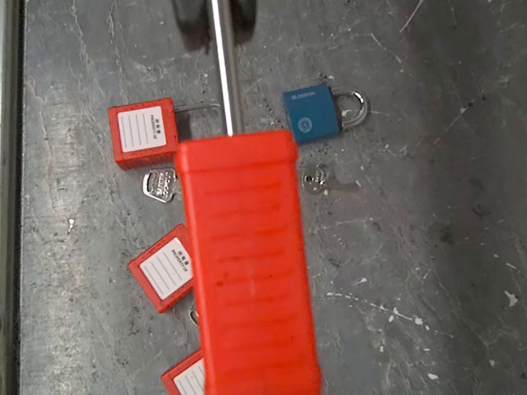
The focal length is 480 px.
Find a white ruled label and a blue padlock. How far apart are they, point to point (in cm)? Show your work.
White ruled label: pixel (140, 123), depth: about 33.3 cm
Blue padlock: pixel (314, 118), depth: about 34.9 cm
Gap across the image: about 12.3 cm
Depth gap = 34.9 - 33.3 = 1.6 cm
Straight-line distance = sqrt(gap across the image^2 + depth gap^2) = sqrt(12.3^2 + 1.6^2) = 12.4 cm
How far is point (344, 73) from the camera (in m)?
0.372
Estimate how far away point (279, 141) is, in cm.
8.2
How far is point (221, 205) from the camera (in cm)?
8.1
